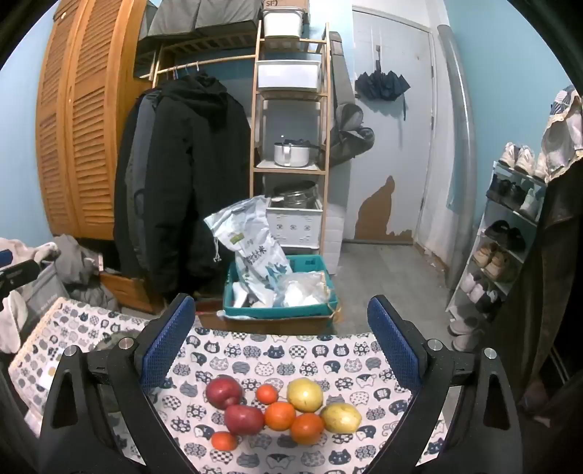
is the point at x=364, y=358 closer than 80 cm to the camera
Yes.
How far into the scene is the point at x=379, y=59, counting from the camera (cm)?
116.1 cm.
So is the point at x=421, y=246 further from the camera than 90 cm, would you say?
Yes.
Quick one: depth of the point at x=408, y=346 (cm)?
6.7 cm.
Estimate the distance that separates the point at x=383, y=274 and the point at x=364, y=358. [cm]
108.2 cm.
